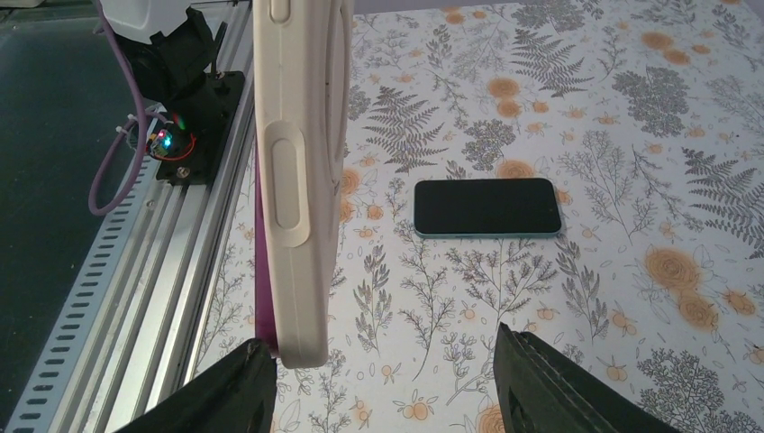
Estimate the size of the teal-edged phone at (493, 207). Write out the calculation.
Physical size ≈ 14.7 cm
Edge pixels: (413, 209), (557, 207)
Size in pixels = √((557 - 413)² + (209 - 207)²) = 144 px
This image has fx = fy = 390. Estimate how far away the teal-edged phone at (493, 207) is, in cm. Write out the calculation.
Depth = focal length × physical size / size in pixels = 390 × 14.7 / 144 = 39.8 cm
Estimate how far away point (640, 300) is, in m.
0.35
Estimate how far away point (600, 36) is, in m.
0.55
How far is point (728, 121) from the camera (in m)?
0.45
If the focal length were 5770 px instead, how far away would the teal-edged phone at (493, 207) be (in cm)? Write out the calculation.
Depth = focal length × physical size / size in pixels = 5770 × 14.7 / 144 = 589.0 cm
